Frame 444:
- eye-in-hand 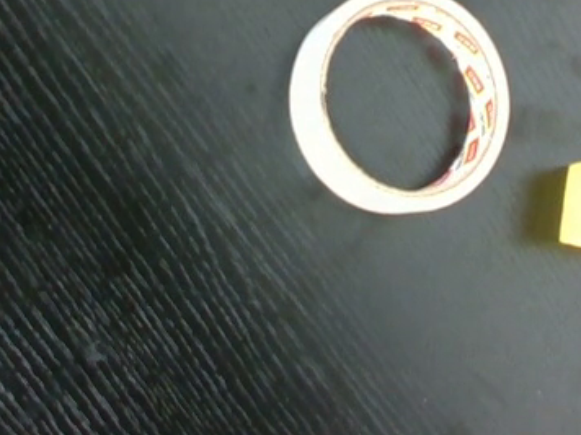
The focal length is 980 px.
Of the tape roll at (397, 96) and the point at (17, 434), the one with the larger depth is the tape roll at (397, 96).
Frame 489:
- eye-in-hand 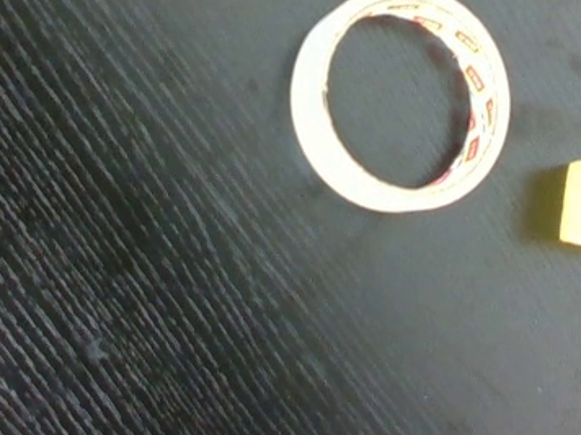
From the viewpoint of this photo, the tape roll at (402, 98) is 45.4 centimeters away.
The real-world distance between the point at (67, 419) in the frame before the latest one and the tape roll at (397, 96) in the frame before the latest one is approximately 20.2 centimeters.
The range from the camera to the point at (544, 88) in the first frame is 48.4 centimeters.
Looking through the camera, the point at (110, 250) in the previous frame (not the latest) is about 39.7 centimeters away.
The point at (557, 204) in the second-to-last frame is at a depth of 48.2 centimeters.
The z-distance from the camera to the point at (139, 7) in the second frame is 40.8 centimeters.
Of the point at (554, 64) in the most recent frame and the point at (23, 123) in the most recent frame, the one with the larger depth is the point at (554, 64) in the most recent frame.
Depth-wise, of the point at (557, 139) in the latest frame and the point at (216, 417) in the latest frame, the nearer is the point at (216, 417) in the latest frame.
